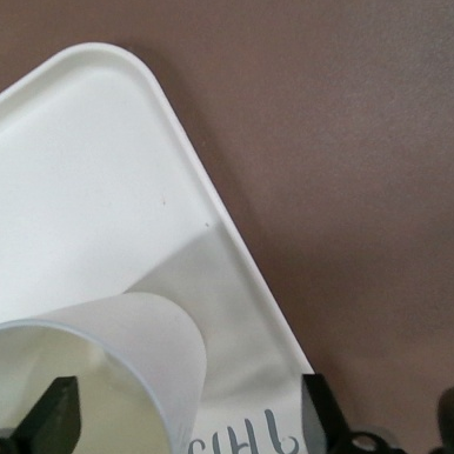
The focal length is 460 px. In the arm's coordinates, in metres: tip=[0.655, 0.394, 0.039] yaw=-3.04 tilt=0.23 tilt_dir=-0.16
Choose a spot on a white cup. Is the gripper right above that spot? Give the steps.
White cup: pixel (117, 349)
Spot straight below the gripper: (189, 388)
Offset right in the image ≈ -0.010 m
Offset up in the image ≈ 0.026 m
Image right, in the arm's axes = (cos(yaw), sin(yaw)) = (cos(-3.04), sin(-3.04)) = (-0.995, -0.101)
Image up, in the arm's axes = (-sin(yaw), cos(yaw)) = (0.101, -0.995)
Move = offset right × image right + offset up × image up = -0.010 × (-0.995, -0.101) + 0.026 × (0.101, -0.995) = (0.013, -0.025) m
New position = tip + move = (0.655, 0.394) + (0.013, -0.025) = (0.668, 0.369) m
Distance to move = √(0.013² + (-0.025)²) = 0.028 m
Lined up (within 0.02 m)? 0.028 ≥ 0.02, so no
